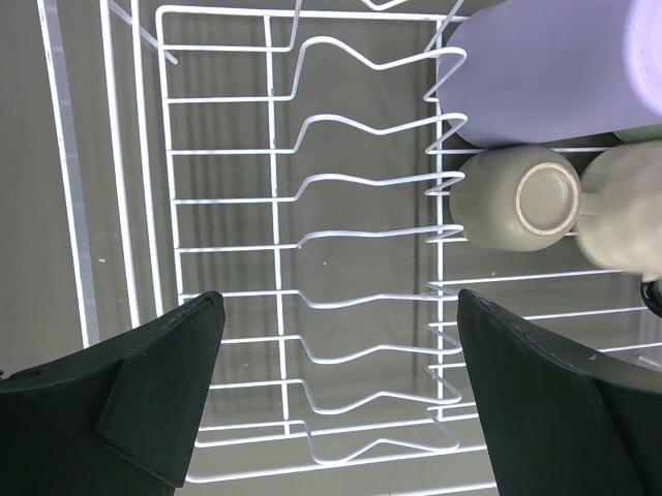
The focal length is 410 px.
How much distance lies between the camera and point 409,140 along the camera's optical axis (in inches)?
11.00

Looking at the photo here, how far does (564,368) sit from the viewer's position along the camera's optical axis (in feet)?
0.255

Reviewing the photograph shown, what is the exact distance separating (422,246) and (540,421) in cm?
21.1

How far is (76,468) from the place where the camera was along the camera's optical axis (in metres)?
0.070

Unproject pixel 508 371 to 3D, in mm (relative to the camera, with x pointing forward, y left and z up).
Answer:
(103, -44, -31)

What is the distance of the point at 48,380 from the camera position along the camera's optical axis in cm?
6.9

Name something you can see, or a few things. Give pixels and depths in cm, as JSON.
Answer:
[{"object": "lavender tumbler", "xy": [548, 72], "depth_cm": 17.1}, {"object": "olive mug", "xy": [514, 196], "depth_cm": 21.9}]

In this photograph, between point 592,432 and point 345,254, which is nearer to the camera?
point 592,432

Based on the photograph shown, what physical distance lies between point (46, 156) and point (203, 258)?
4.48 inches

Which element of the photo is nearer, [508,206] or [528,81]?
[528,81]

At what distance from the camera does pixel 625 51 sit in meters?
0.140

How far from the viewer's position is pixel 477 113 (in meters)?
0.227

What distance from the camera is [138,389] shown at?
8.9cm

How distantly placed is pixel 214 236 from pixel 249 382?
0.108 m

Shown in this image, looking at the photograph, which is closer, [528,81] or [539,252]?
[528,81]

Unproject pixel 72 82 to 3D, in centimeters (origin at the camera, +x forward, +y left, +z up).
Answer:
(24.4, 16.1, 10.2)

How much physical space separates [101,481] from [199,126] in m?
0.223

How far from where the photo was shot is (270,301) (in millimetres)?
283
